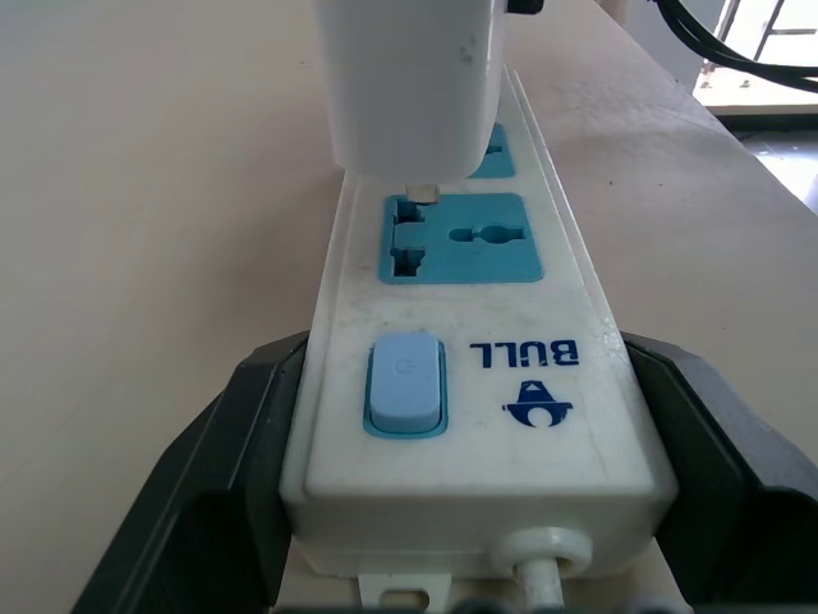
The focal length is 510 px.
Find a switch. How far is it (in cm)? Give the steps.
Position in the image: (405, 385)
Endpoints: (367, 385), (445, 385)
Size in the image = 445 − 367 = 78 px
Physical size ≈ 1.3 cm
Depth = focal length × physical size / size in the image = 510 × 1.3 / 78 = 8.5 cm
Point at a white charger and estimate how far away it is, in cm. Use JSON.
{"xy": [409, 78], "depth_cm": 6.9}
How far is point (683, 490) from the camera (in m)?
0.070
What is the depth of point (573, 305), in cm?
9.7
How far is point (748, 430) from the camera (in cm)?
6.6
